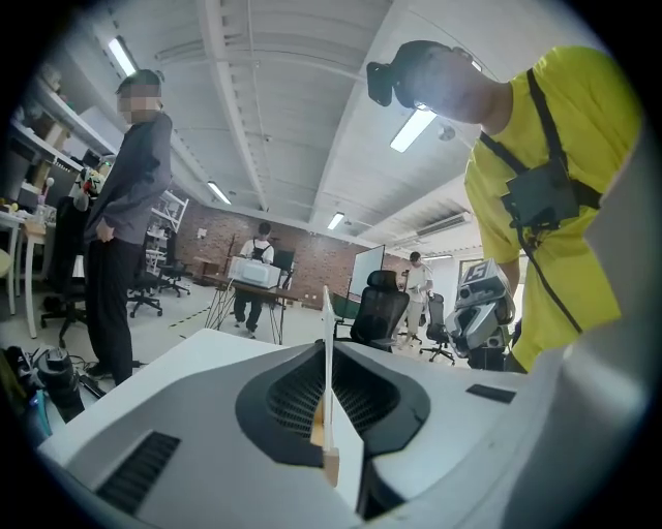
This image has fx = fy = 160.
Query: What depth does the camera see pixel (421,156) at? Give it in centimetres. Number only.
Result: 183.9
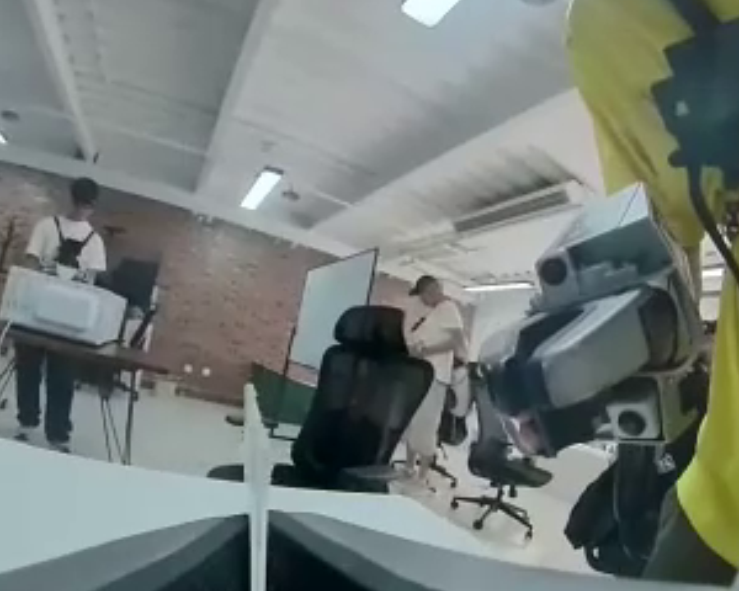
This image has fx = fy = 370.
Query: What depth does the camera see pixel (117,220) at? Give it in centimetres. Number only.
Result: 403.5
